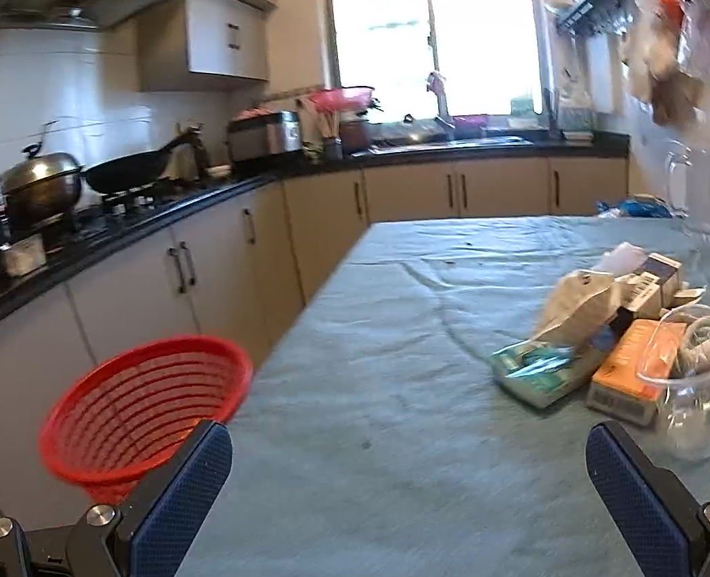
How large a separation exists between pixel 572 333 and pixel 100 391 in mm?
431

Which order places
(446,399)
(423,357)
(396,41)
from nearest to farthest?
(446,399)
(423,357)
(396,41)

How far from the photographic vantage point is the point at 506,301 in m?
0.399

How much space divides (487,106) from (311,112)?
91.6cm

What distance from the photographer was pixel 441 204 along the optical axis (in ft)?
5.291

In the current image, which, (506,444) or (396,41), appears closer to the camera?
(506,444)

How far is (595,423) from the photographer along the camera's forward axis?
219 millimetres

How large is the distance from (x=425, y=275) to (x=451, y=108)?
5.961 feet

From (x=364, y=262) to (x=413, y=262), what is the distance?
2.72 inches

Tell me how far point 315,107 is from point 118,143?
37.99 inches

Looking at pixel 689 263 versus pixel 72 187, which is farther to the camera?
pixel 72 187

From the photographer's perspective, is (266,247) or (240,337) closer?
(240,337)

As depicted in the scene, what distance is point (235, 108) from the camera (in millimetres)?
2192

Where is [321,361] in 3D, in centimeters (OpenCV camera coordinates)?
(-2.8, 5.9, 33.9)

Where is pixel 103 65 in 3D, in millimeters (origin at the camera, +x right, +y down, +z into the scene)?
(-1036, -878, 1278)

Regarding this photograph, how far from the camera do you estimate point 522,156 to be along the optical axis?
57.80 inches

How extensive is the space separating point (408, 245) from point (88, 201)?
1266 mm

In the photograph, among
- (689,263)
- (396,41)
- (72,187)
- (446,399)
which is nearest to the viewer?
(446,399)

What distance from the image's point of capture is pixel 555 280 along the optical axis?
0.430m

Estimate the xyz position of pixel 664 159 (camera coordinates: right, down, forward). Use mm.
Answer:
(973, -428, 1025)

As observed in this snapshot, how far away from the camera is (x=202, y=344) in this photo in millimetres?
397

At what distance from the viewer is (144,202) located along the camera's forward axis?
116.8cm

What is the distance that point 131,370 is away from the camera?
39.3cm
